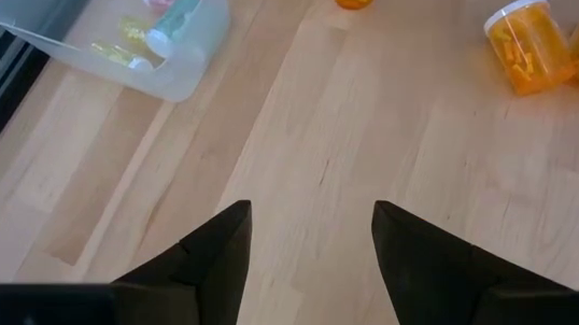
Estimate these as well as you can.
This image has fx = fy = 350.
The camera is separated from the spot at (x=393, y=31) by 335 mm.
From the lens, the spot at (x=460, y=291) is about 62 mm away.
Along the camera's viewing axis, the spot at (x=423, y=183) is 287 mm out.
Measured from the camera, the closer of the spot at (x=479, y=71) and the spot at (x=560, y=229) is the spot at (x=560, y=229).
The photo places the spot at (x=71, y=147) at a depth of 326 mm.
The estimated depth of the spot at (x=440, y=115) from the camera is 304 mm.
